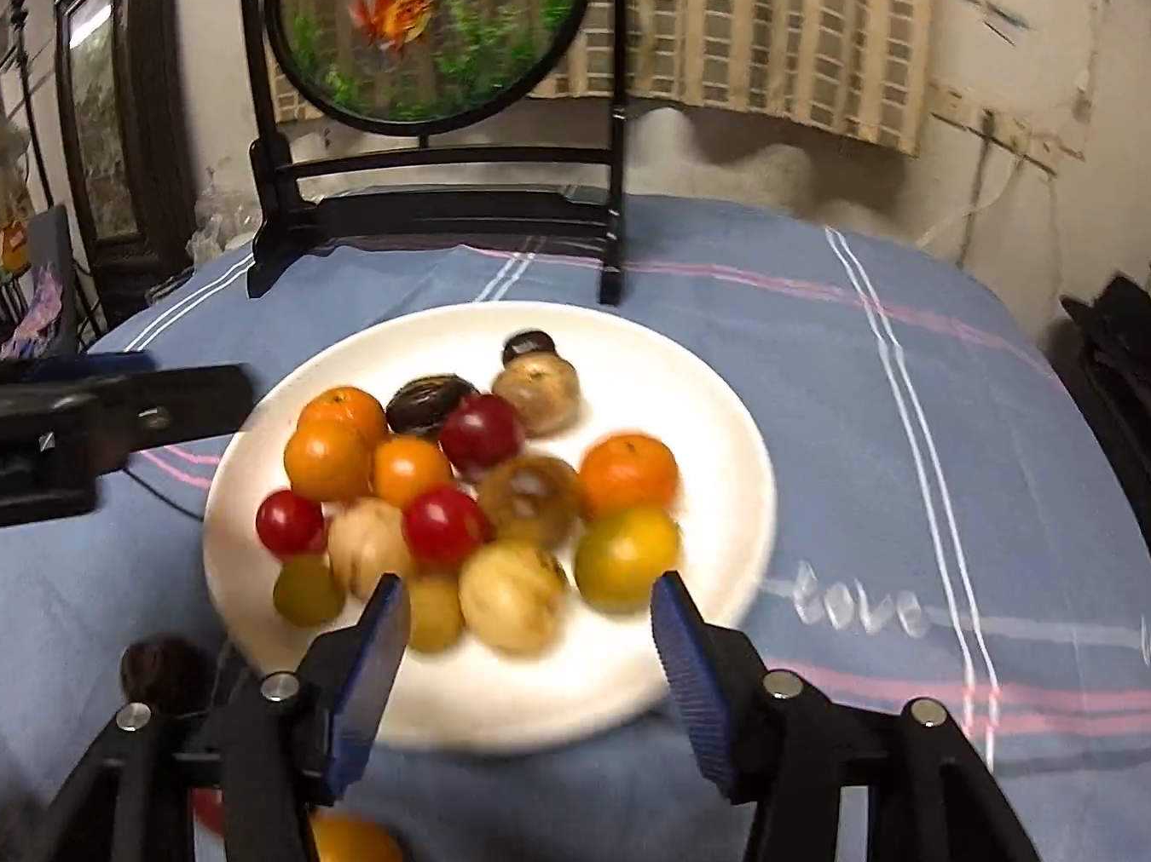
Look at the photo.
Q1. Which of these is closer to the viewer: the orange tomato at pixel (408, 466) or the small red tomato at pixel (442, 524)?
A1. the small red tomato

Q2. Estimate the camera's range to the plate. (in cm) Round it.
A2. approximately 17 centimetres

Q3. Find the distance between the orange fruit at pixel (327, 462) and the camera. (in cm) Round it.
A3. approximately 20 centimetres

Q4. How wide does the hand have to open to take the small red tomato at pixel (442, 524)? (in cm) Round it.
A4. approximately 3 centimetres

